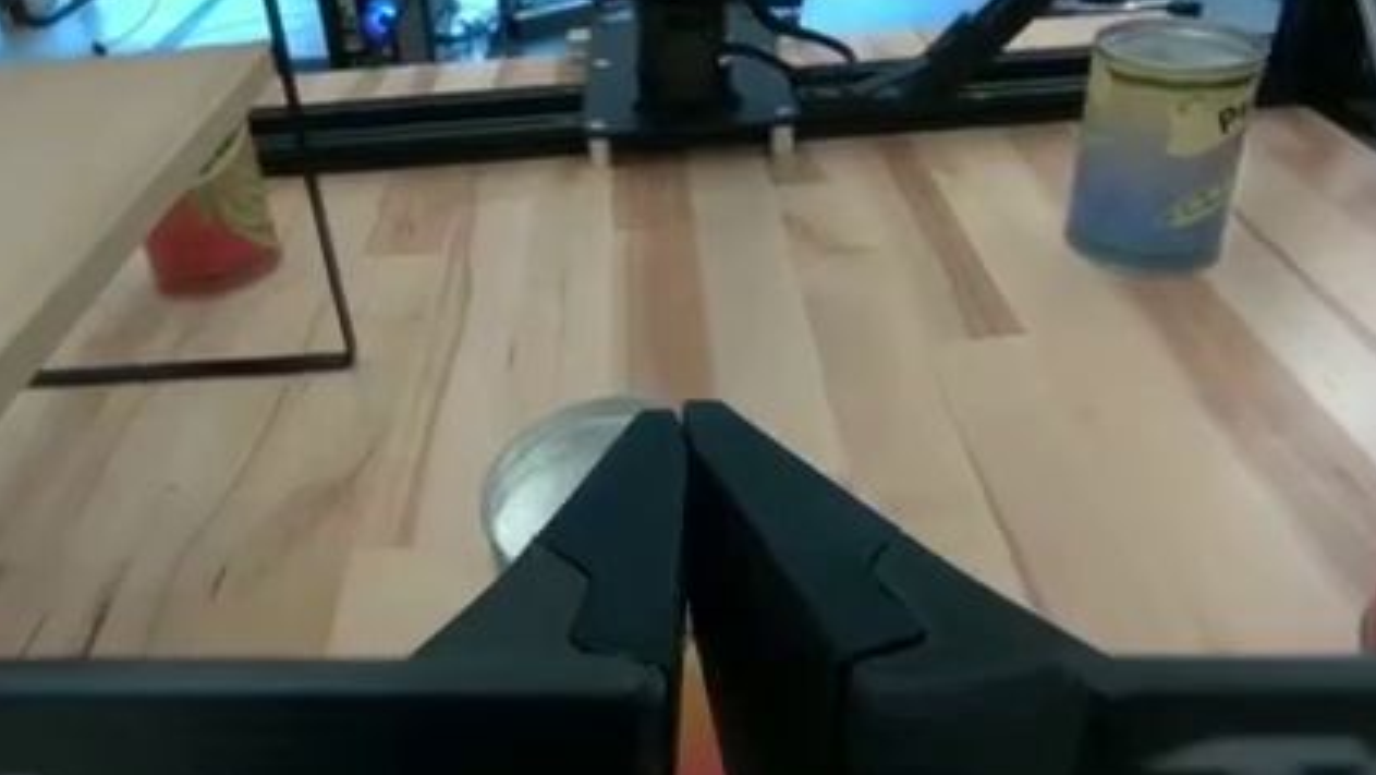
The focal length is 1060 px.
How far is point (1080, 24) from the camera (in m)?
0.721
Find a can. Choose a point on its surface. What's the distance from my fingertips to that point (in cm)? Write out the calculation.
Where the fingertips would meet: pixel (674, 450), depth ≈ 11.0 cm
Can: pixel (1171, 63), depth ≈ 43.6 cm
Ahead = object depth - fingertip depth = 43.6 - 11.0 = 32.6 cm
Right of the fingertips ≈ 23.7 cm
Down from the fingertips ≈ -10.2 cm
Distance = √(ahead² + right² + down²) = √(32.6² + 23.7² + (-10.2)²) = 41.6 cm
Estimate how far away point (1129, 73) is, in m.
0.444
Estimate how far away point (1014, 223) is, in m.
0.524
